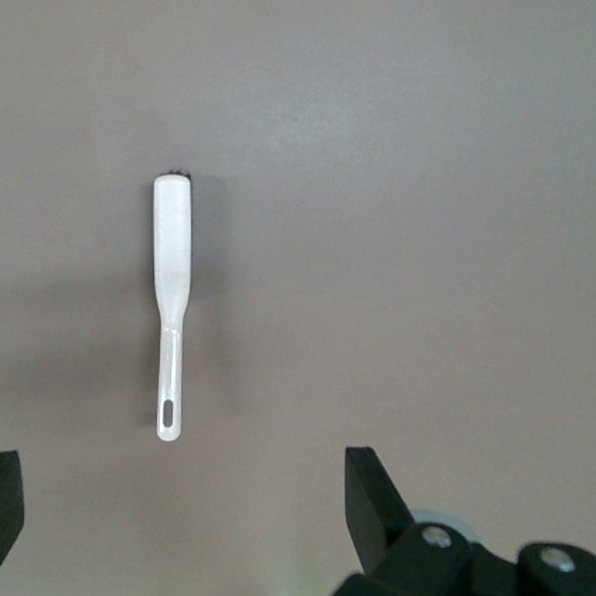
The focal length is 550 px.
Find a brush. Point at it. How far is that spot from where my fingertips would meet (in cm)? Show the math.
Where the fingertips would meet: pixel (183, 457), depth ~ 16.4 cm
Brush: pixel (172, 271), depth ~ 57.6 cm
Forward = object depth - fingertip depth = 57.6 - 16.4 = 41.2 cm
Right of the fingertips ~ -4.0 cm
Down from the fingertips ~ -4.7 cm
Distance = sqrt(forward**2 + right**2 + down**2) = sqrt(41.2**2 + (-4.0)**2 + (-4.7)**2) = 41.7 cm
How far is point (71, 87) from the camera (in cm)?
59.0
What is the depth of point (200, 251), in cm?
61.5
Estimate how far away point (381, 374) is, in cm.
63.6
